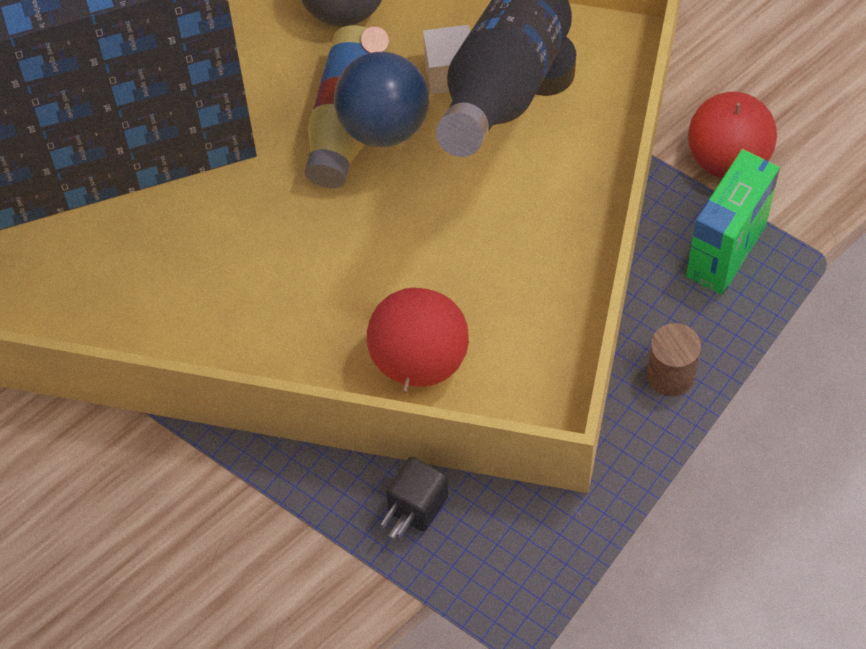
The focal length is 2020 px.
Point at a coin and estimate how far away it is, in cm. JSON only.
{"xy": [374, 40], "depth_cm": 146.2}
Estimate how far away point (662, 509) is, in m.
1.981
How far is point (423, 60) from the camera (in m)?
1.506
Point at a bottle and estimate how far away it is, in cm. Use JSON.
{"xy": [500, 68], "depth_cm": 131.6}
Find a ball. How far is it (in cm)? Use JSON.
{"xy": [381, 99], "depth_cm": 137.9}
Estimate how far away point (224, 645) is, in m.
1.297
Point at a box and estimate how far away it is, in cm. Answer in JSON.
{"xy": [732, 221], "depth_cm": 134.6}
